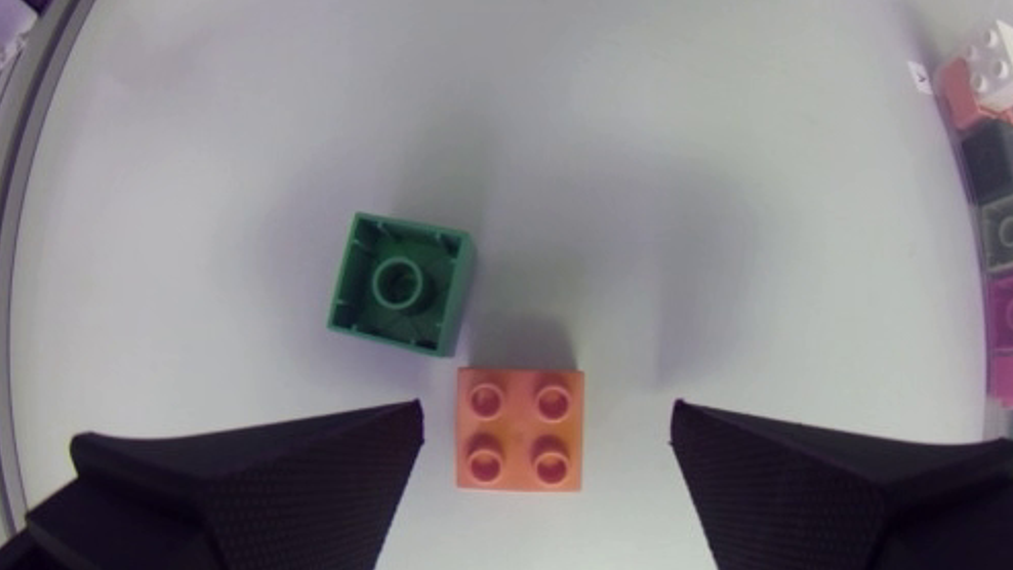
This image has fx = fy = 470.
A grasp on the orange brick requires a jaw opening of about 31 mm.
